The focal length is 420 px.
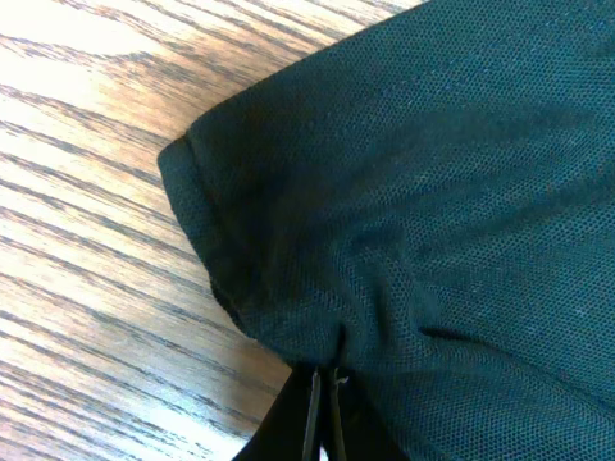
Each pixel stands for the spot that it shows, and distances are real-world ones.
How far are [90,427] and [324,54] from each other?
4.12 inches

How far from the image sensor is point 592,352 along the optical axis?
9.0 cm

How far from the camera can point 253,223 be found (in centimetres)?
9.4

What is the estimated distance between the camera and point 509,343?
0.092 m

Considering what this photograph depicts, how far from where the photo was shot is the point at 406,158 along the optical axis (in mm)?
89

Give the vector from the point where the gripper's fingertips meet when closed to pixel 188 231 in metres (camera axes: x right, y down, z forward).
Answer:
(-0.030, -0.034, 0.002)

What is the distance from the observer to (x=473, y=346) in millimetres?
92

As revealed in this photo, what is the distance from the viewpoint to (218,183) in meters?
0.093

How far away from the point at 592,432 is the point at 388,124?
0.270 ft

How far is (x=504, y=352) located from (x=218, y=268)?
0.068 metres

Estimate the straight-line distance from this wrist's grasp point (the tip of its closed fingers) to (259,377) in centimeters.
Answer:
1.6

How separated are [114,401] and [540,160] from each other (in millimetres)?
114

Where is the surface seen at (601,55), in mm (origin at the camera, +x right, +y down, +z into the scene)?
(64, -38, 86)

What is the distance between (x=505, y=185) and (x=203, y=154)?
0.067 m

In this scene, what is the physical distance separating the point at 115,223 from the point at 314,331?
53 millimetres

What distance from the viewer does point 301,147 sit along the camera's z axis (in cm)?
9.1

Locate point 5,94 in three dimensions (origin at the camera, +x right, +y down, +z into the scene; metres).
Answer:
(-0.071, -0.032, 0.101)

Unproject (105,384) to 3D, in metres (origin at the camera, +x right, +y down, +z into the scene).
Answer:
(-0.049, 0.038, 0.103)

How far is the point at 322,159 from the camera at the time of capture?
0.091 m

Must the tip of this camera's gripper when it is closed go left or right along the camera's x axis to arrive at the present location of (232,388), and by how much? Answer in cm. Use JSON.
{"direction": "left", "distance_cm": 2.1}

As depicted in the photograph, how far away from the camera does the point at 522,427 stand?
0.292ft
